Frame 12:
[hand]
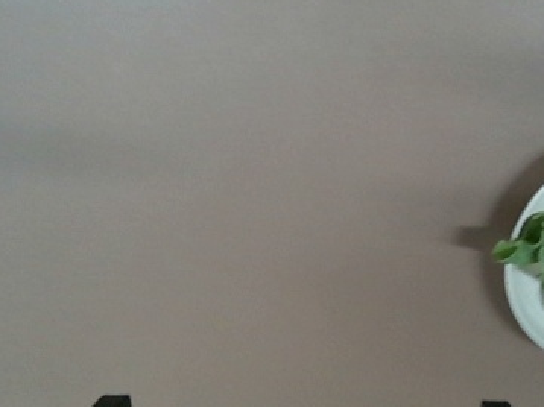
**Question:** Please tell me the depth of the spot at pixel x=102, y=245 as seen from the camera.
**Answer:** 50.4 cm

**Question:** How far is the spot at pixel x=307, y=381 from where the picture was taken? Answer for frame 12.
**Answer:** 52.7 cm

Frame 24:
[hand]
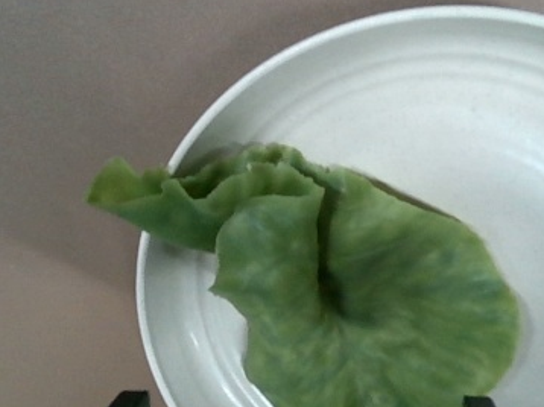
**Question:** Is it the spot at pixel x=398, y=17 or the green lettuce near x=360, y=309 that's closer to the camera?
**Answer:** The spot at pixel x=398, y=17

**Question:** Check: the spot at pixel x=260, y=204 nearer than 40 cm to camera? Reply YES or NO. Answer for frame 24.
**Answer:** YES

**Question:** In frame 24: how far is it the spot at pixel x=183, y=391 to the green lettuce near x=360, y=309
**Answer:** 7.2 cm

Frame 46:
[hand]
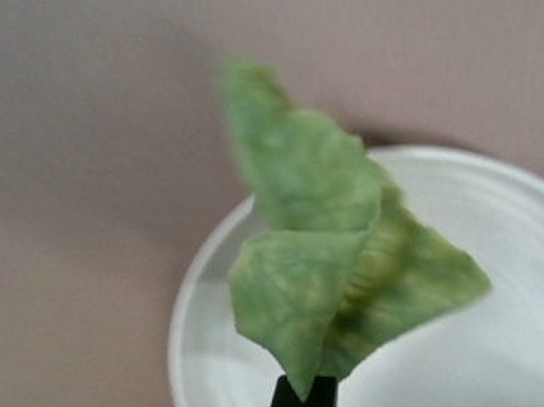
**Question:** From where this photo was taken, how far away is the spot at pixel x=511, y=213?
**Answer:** 21.3 cm

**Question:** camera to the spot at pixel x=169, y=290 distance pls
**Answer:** 27.4 cm

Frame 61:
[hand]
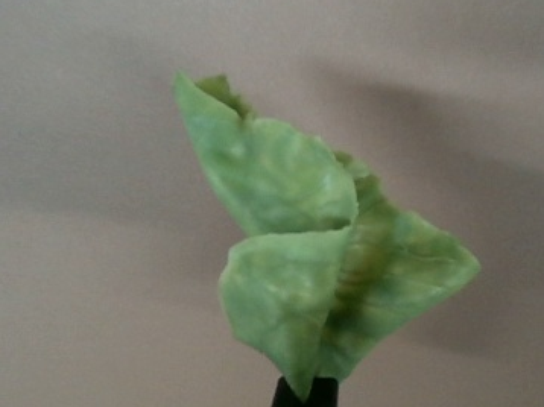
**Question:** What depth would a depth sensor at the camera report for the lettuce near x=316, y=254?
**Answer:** 13.9 cm

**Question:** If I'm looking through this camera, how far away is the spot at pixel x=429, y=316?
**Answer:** 29.0 cm

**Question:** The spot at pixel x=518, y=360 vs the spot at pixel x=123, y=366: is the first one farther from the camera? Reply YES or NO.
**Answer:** NO

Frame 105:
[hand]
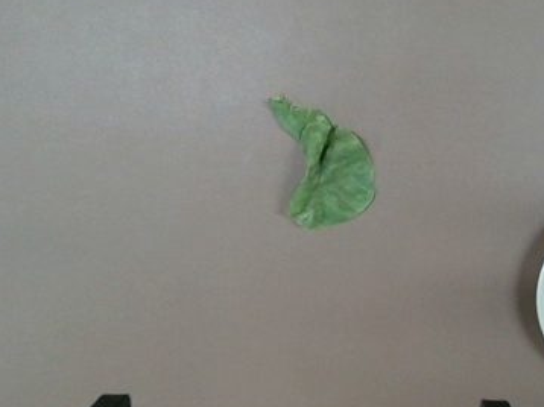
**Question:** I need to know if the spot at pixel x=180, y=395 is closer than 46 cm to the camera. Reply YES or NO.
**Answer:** NO

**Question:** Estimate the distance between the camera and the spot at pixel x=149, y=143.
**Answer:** 63.4 cm

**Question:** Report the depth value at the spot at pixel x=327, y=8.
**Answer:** 58.6 cm

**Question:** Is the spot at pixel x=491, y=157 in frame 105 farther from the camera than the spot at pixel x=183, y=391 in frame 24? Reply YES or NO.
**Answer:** YES

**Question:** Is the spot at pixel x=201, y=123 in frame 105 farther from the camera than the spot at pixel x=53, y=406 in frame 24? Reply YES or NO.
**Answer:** YES

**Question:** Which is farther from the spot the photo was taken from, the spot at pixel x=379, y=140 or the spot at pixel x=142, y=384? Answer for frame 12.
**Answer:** The spot at pixel x=142, y=384

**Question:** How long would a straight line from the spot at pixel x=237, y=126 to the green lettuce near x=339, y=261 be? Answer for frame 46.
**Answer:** 4.3 cm

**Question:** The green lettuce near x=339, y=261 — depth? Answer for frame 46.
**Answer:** 13.8 cm

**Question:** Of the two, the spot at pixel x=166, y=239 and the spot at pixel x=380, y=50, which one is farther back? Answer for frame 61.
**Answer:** The spot at pixel x=166, y=239

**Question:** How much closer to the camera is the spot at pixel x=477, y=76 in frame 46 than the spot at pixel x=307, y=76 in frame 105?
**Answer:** 38.3 cm

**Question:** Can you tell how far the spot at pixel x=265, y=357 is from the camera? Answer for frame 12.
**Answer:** 52.3 cm

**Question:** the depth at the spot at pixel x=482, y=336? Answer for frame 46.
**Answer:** 23.5 cm

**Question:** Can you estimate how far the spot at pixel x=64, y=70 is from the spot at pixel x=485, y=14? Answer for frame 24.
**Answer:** 13.8 cm

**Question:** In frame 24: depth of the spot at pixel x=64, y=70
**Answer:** 20.7 cm

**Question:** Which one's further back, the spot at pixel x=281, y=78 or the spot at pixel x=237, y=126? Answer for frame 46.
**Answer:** The spot at pixel x=281, y=78

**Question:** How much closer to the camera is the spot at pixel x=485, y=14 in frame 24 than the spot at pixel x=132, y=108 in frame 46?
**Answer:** 11.3 cm

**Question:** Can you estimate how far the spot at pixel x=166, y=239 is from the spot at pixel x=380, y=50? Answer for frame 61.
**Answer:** 14.1 cm

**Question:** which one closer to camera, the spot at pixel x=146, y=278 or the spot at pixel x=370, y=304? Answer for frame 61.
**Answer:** The spot at pixel x=370, y=304

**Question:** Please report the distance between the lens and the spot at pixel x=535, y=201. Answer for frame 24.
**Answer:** 17.6 cm

